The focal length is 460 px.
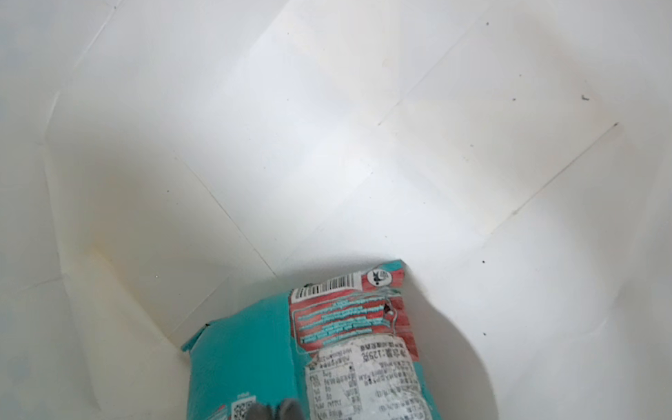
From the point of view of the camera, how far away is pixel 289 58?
0.262 metres

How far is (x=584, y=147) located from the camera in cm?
22.5

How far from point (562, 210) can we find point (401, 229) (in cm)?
7.3

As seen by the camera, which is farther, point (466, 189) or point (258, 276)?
point (258, 276)

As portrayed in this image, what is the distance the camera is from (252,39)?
0.807 ft

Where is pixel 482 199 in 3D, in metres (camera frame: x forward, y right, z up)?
(0.240, 0.070, 0.006)

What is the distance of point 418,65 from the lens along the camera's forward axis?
0.247 meters

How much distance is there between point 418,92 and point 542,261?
0.314 feet

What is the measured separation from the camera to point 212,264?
10.86 inches

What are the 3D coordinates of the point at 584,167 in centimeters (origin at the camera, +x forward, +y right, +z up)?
(22.4, 10.9, 2.0)

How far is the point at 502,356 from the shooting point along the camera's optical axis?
0.770 feet

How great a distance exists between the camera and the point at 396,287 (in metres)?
0.240

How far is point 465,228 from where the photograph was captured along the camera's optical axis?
242 millimetres

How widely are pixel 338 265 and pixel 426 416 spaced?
84 mm

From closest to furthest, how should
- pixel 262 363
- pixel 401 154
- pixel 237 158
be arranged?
pixel 262 363 < pixel 401 154 < pixel 237 158

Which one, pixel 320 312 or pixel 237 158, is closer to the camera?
pixel 320 312

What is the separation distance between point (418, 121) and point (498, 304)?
91 millimetres

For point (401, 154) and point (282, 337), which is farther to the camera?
point (401, 154)

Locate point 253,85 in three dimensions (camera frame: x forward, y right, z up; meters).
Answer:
(0.264, -0.050, 0.070)

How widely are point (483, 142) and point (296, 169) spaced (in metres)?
0.100

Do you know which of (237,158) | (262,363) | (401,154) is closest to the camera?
(262,363)

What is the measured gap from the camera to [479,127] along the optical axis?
241 mm

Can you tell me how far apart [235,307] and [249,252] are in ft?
0.101
